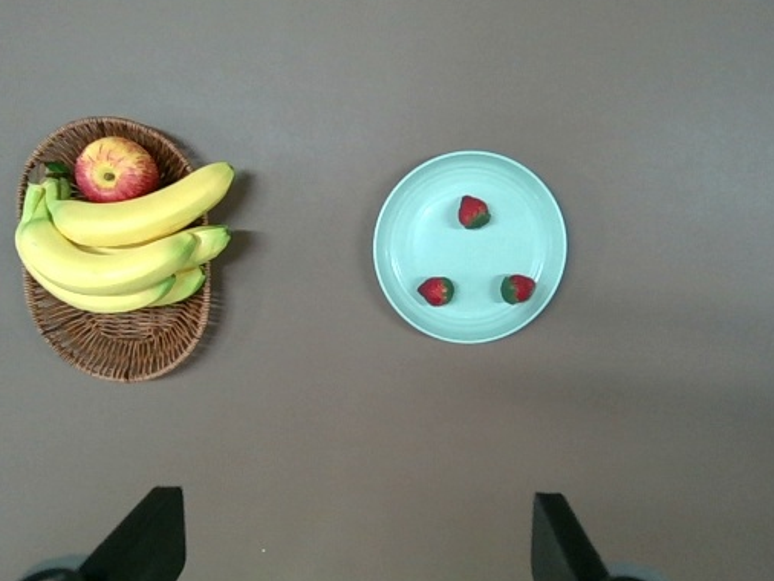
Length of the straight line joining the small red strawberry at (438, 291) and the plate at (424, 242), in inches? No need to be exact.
2 in

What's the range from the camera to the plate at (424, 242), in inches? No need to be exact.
25 in

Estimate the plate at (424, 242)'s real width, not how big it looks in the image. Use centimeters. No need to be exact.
20 cm

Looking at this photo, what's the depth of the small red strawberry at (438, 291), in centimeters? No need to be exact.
61 cm

